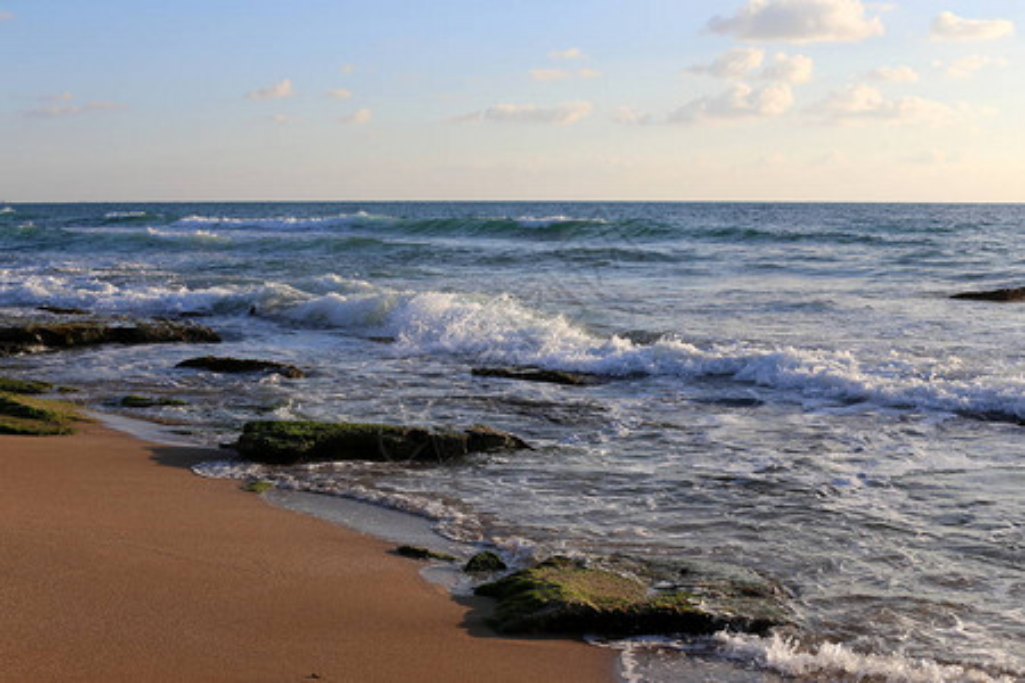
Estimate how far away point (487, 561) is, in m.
4.828
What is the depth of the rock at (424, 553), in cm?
497.3
